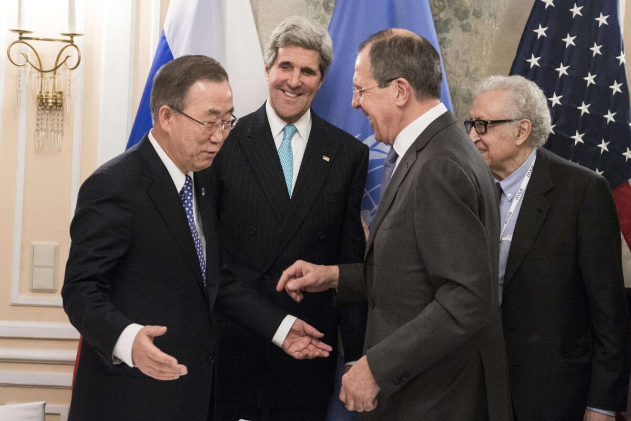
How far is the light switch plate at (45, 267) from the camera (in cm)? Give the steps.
Edge pixels: (44, 242), (42, 292)
True size: about 24.2 cm
Size in the image = sqrt((44 - 42)^2 + (292 - 242)^2) = 50 px
Focal length: about 690 px
Distance = focal length * true size / size in the image = 690 * 24.2 / 50 = 334.0 cm
